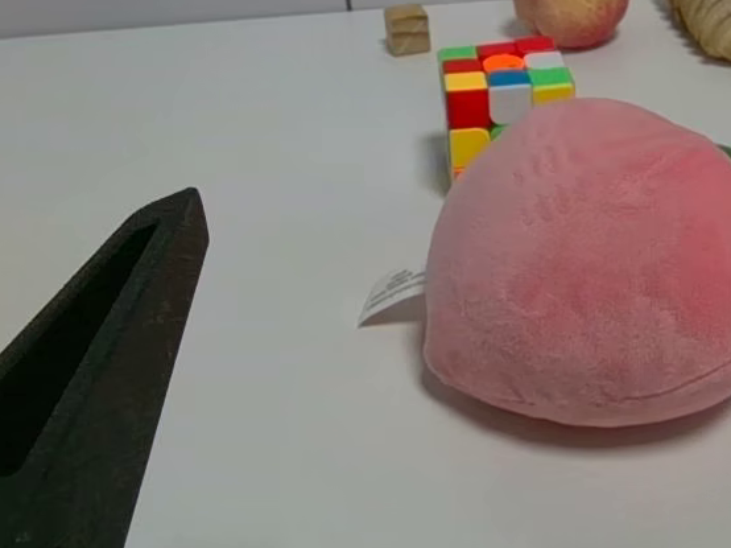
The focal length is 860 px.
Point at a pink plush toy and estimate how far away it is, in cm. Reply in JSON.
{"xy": [615, 264], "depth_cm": 23.5}
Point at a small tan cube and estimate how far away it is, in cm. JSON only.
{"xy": [404, 17], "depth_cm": 55.9}
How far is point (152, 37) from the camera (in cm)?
63.4
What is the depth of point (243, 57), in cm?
58.3
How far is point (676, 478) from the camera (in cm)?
25.6
